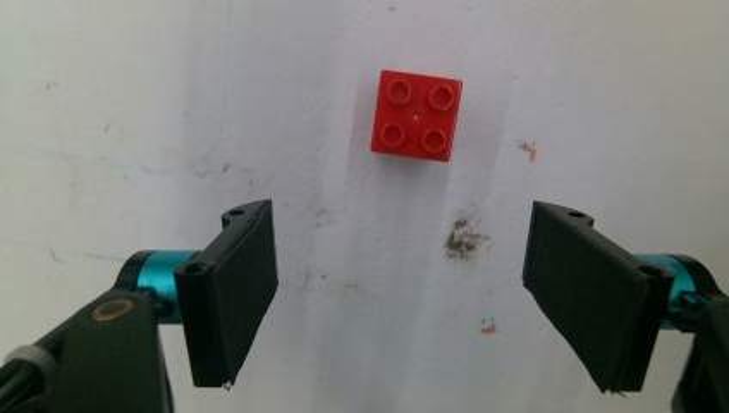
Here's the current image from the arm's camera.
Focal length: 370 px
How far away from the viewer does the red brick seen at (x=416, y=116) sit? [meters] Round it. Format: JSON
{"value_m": 0.15}
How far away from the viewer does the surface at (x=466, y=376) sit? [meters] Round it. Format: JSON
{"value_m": 0.21}
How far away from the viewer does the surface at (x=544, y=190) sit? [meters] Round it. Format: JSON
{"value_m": 0.19}
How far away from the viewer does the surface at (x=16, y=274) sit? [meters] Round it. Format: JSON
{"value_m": 0.21}
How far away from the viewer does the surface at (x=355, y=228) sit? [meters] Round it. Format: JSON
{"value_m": 0.19}
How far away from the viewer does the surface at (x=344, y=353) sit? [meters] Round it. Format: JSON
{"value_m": 0.21}
